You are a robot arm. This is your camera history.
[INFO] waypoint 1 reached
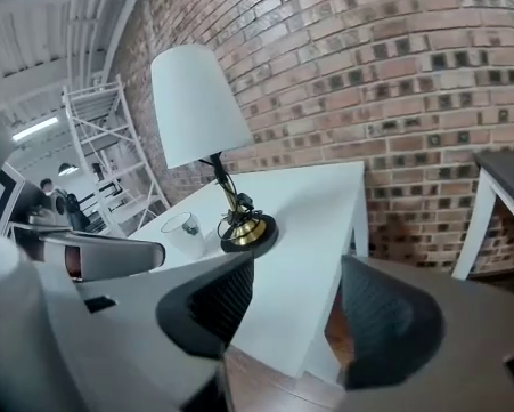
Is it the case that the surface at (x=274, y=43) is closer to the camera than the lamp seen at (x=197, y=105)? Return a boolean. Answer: false
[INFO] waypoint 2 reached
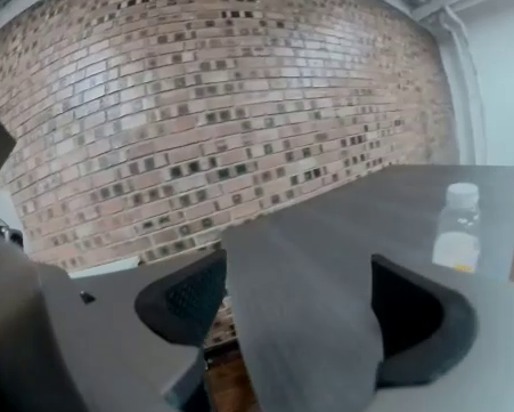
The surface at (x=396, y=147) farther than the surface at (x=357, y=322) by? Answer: 72.7 cm
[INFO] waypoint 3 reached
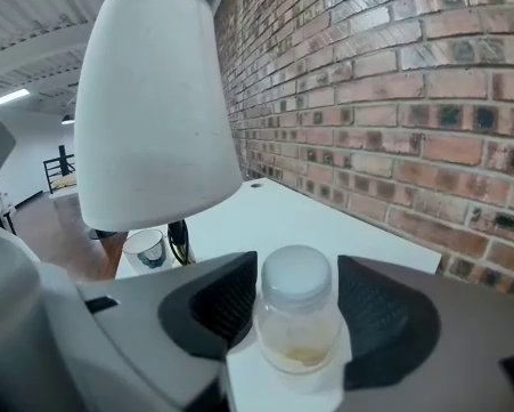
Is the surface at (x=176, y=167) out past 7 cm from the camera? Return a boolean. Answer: true
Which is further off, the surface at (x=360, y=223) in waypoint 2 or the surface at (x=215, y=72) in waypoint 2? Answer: the surface at (x=215, y=72) in waypoint 2
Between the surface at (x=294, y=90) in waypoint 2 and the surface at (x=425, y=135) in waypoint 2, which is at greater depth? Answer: the surface at (x=425, y=135) in waypoint 2
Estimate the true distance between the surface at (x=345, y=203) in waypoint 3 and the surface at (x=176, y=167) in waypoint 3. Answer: 47.4 cm
